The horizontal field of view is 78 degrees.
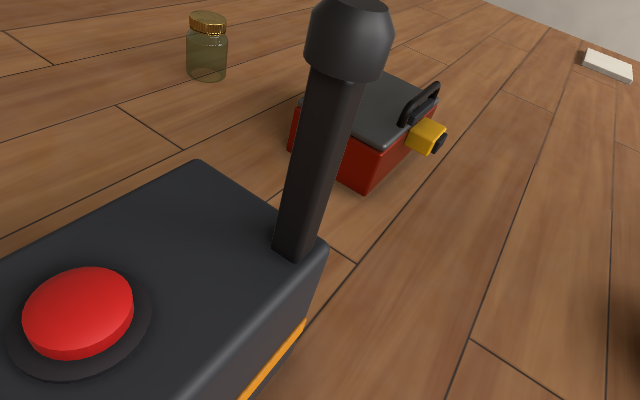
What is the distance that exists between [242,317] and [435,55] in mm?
1031

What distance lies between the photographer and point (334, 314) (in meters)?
0.40

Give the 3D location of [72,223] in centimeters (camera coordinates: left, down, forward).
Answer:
(14.4, 1.4, 23.2)

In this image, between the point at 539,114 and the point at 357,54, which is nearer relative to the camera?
the point at 357,54

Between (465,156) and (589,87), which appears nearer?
(465,156)

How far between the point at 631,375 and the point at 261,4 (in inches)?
41.81

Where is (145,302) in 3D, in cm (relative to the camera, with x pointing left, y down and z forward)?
(8.9, 5.2, 20.2)

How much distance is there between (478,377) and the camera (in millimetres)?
388

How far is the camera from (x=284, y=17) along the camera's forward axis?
1.02 metres

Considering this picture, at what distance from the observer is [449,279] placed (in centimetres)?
47.5

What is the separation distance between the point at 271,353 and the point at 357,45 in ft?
0.70

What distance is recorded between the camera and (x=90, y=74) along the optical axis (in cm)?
62.3

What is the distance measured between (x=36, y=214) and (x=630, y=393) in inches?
25.33

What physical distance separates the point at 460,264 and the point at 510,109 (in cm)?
56.6

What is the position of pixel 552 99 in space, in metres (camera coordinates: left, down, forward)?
(-0.599, -0.259, 1.025)

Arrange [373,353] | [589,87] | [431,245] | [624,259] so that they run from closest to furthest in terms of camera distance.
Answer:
[373,353]
[431,245]
[624,259]
[589,87]

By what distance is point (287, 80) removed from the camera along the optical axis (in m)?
0.76

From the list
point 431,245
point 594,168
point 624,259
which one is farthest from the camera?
point 594,168

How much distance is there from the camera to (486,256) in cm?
52.1

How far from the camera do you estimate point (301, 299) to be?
0.881 ft

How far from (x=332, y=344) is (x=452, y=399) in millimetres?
120

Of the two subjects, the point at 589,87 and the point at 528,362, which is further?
the point at 589,87

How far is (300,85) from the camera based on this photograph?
75.9cm
